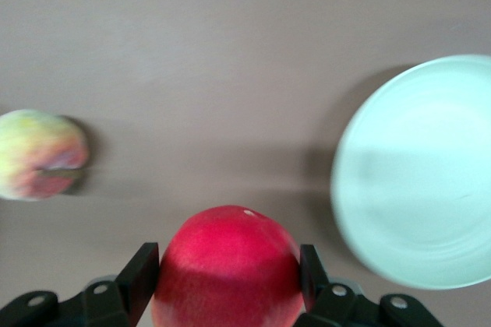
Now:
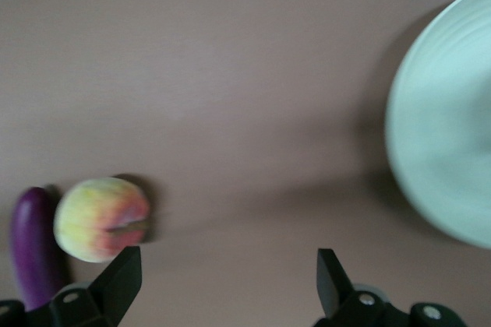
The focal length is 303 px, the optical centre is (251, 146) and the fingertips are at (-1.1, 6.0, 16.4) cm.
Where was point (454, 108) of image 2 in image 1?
[393, 162]
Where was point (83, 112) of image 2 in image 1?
[45, 38]
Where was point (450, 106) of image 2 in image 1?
[389, 159]
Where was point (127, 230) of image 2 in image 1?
[55, 175]
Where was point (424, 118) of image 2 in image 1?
[368, 162]
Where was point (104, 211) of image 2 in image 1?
[37, 147]
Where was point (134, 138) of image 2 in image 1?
[94, 83]
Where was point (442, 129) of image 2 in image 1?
[379, 177]
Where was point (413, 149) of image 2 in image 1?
[353, 190]
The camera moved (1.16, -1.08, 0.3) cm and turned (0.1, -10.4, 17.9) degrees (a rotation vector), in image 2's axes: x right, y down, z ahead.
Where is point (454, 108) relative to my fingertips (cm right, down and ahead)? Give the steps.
In image 1: (393, 162)
Lens distortion: small, but the shift is too small to rely on once the turn is undone
Depth by eye ≈ 26.5 cm
Right of the camera ≈ 18.0 cm
Down from the camera ≈ -3.3 cm
From the fingertips = (right, down, depth) − fingertips = (18.0, -3.3, 26.5) − (-1.1, 6.0, 16.4) = (19.1, -9.3, 10.1) cm
If I closed now, would that point be between the fingertips? no
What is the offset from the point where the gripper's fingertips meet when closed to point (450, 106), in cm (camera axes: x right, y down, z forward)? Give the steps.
In image 1: (389, 159)
Lens distortion: small
With the camera's turn undone = (389, 159) rotated by (-0.1, 10.4, -17.9) degrees = (458, 104)
Shift in x = 458 − 450 = 8 px, too small to triangulate
Depth by eye ≈ 26.5 cm
Right of the camera ≈ 17.6 cm
Down from the camera ≈ -3.5 cm
From the fingertips = (right, down, depth) − fingertips = (17.6, -3.5, 26.5) − (-1.1, 6.0, 16.4) = (18.7, -9.5, 10.1) cm
If I closed now, would that point be between the fingertips? no
